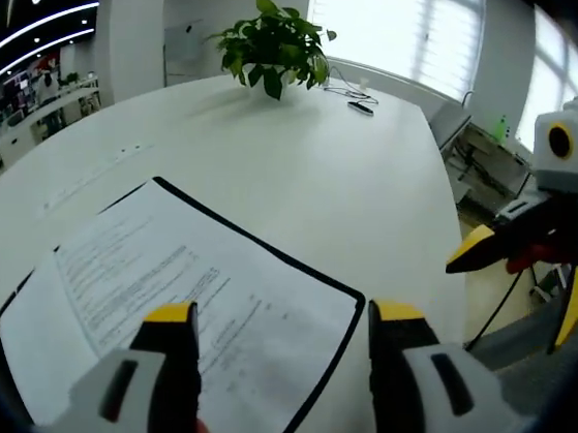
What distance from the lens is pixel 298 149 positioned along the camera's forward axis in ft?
1.299

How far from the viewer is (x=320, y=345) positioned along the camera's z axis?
0.144m

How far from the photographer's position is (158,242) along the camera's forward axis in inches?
7.67

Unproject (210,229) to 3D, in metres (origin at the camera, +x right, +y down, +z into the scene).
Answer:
(-0.082, 0.015, 0.218)

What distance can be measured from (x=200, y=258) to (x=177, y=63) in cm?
351.6

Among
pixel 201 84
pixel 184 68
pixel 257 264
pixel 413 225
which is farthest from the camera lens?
pixel 184 68

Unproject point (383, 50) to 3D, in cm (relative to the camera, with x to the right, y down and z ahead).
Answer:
(92.7, -157.8, 149.3)

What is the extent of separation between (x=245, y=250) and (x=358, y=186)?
21.0 centimetres

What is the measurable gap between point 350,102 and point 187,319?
87.3 cm

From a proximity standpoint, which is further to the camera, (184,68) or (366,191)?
(184,68)

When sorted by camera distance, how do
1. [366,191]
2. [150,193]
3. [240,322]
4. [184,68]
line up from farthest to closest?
[184,68] > [366,191] > [150,193] > [240,322]

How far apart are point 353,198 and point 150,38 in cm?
293.9

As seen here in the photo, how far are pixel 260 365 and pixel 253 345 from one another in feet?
0.054

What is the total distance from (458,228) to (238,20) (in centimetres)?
285.0

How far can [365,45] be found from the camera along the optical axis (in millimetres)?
1542

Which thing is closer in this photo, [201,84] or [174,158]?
[174,158]

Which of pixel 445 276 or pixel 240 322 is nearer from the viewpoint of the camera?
pixel 240 322

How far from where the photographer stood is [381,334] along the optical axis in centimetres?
7.4

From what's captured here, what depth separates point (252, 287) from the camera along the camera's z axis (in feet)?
0.576

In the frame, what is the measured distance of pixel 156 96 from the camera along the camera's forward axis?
669 millimetres

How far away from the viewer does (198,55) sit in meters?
2.171

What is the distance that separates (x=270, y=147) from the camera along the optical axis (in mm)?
388

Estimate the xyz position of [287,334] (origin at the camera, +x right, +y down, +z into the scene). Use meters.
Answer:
(0.000, 0.090, 0.149)
